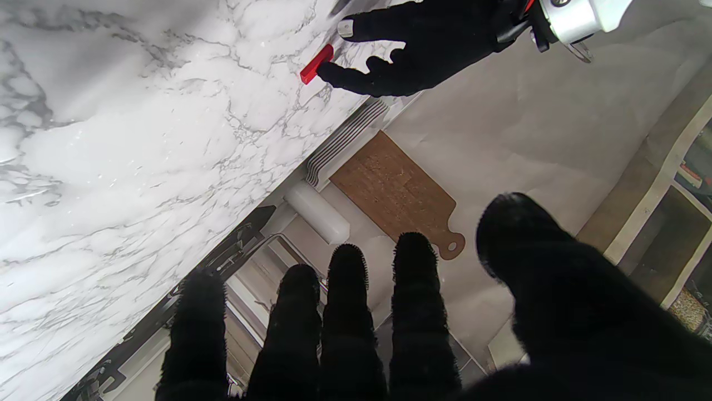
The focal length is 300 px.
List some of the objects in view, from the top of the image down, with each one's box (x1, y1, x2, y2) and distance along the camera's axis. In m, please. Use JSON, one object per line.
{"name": "wooden cutting board", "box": [330, 131, 466, 260], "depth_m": 0.677}
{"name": "white paper roll", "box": [284, 180, 350, 244], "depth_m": 0.659}

